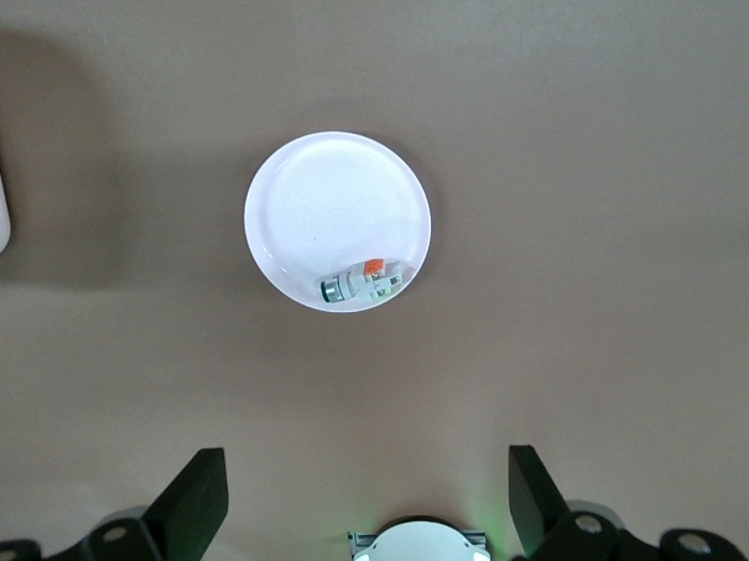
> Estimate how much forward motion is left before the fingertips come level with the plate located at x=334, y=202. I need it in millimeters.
324 mm
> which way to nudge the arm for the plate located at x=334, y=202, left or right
left
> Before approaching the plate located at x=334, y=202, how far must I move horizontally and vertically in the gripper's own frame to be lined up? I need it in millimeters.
left 50 mm; up 99 mm
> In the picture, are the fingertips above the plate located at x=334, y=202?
no
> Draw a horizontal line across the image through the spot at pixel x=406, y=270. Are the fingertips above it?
no
